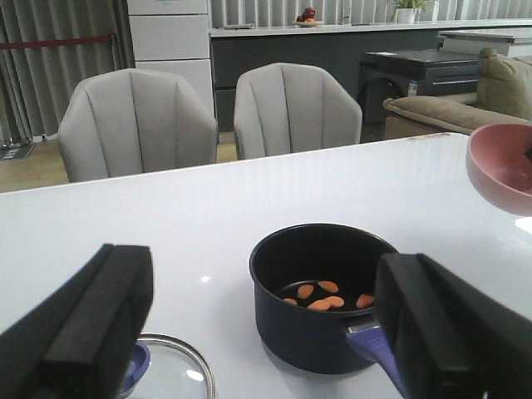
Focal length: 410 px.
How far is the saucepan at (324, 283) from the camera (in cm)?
48.7
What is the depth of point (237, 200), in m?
0.80
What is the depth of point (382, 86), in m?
2.32
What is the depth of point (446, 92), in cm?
207.9
